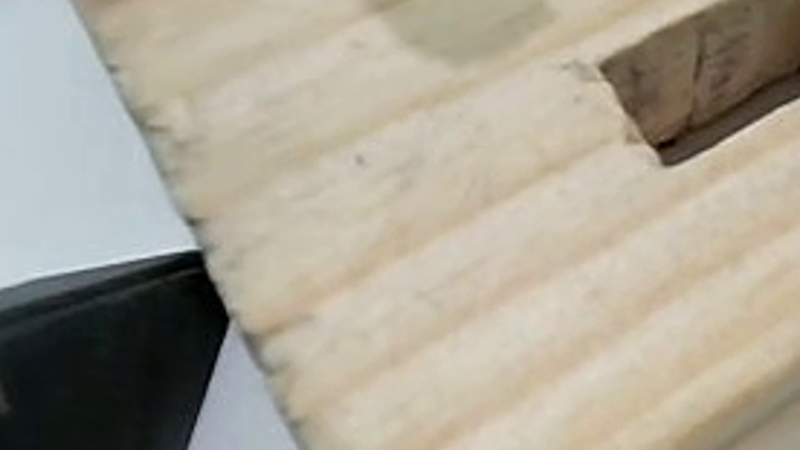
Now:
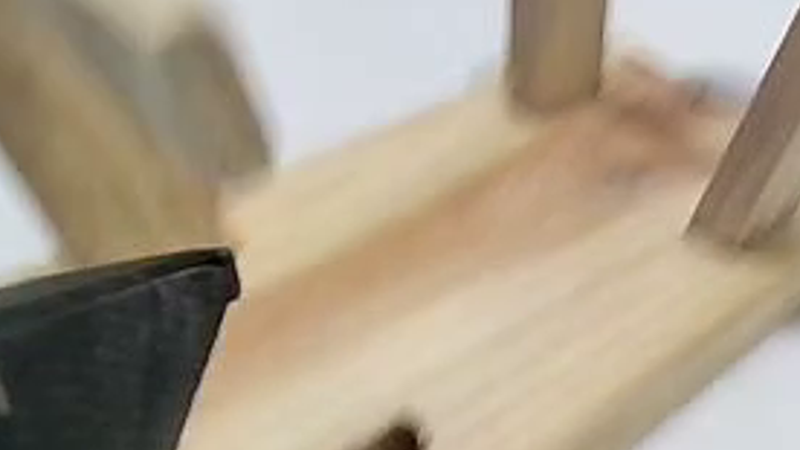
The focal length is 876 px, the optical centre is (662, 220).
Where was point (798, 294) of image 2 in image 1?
out of view
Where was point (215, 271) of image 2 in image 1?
on the gripper
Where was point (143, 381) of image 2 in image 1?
on the gripper
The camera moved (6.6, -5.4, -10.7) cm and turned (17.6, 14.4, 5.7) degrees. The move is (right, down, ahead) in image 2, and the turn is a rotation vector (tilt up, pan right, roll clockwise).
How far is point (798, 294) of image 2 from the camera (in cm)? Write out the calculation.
In image 1: out of view, so can't triangulate
Depth by eye ~ 28.9 cm
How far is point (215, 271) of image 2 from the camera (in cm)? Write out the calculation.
In image 1: it moves with the camera, so can't triangulate
Depth by eye ~ 9.4 cm
